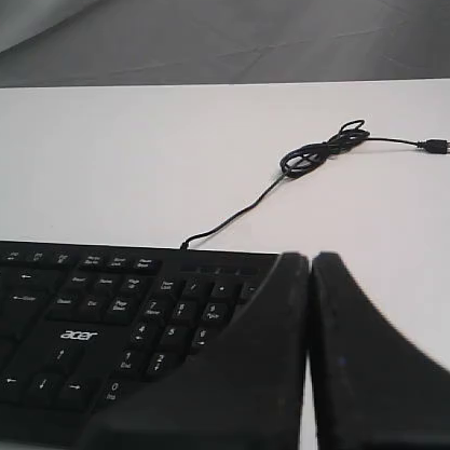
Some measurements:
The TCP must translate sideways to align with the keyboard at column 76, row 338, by 5 inches left.
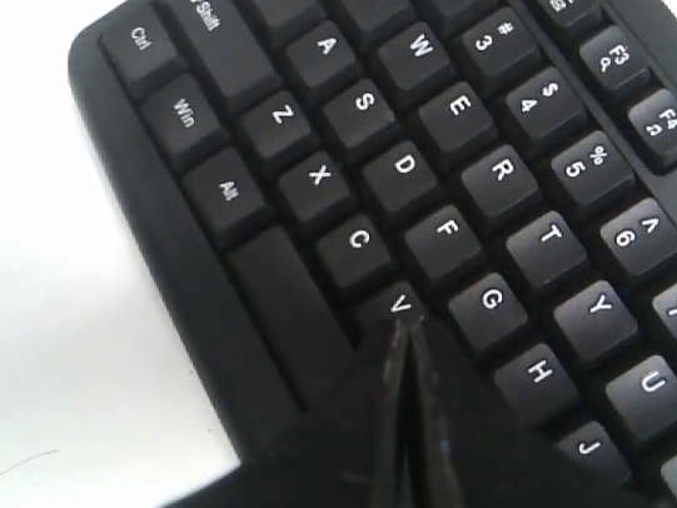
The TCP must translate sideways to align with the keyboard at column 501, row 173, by 1 inch right.
